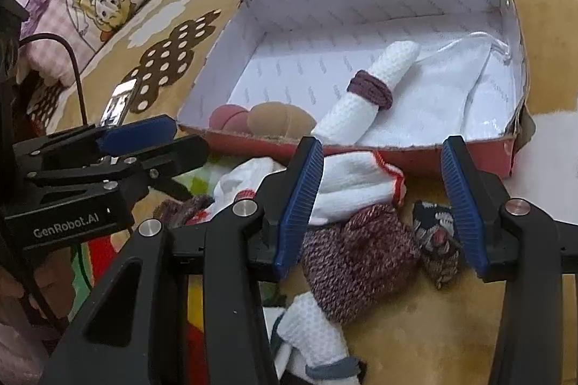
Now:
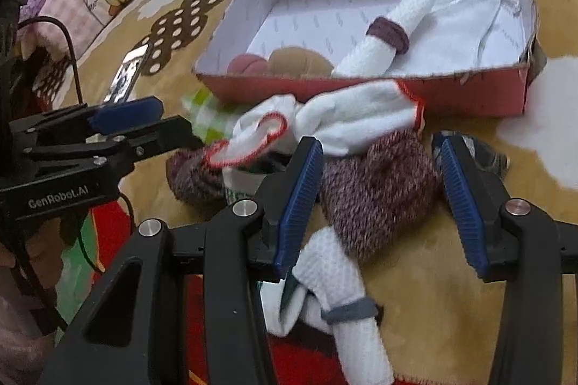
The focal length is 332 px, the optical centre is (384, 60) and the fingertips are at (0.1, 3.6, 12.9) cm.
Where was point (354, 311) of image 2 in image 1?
[337, 370]
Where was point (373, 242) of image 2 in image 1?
[352, 311]
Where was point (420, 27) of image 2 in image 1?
[405, 78]
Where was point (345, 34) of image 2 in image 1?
[328, 83]
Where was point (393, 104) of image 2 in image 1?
[371, 178]
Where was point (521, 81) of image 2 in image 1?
[507, 154]
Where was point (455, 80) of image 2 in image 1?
[436, 152]
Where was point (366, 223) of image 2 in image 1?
[345, 294]
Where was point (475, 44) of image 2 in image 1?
[462, 99]
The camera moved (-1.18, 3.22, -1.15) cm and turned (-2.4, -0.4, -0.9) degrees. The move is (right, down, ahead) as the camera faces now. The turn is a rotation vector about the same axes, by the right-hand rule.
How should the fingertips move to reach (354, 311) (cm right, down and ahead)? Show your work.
Same point in image 1: (337, 370)
Lens distortion: too large to triangulate
Depth by eye ≈ 13.8 cm
Right of the camera ≈ -1.6 cm
Down from the camera ≈ 13.3 cm
From the fingertips = (right, down, depth) - fingertips = (-1.6, 13.3, 13.8) - (0.1, 3.6, 12.9) = (-1.7, 9.7, 0.9) cm
Between the fingers? no
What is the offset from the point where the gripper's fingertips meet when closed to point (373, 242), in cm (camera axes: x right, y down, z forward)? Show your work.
Same point in image 1: (352, 311)
Lens distortion: too large to triangulate
Depth by eye ≈ 15.9 cm
Right of the camera ≈ -0.6 cm
Down from the camera ≈ 9.8 cm
From the fingertips = (right, down, depth) - fingertips = (-0.6, 9.8, 15.9) - (0.1, 3.6, 12.9) = (-0.7, 6.2, 3.0) cm
Between the fingers? no
